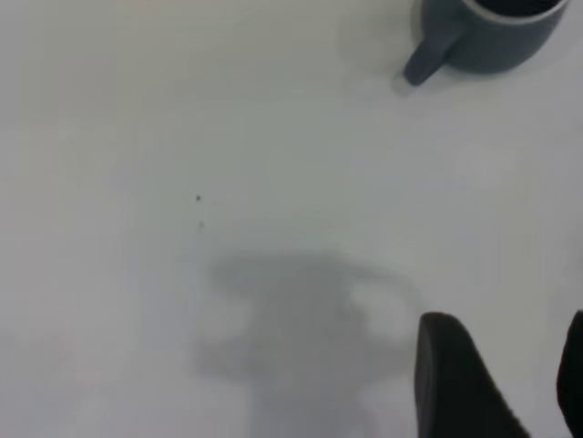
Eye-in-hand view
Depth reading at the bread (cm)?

not found

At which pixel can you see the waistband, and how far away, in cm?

not in view

Out of the point at 30,49 and the cup, which one is the farther away?

the point at 30,49

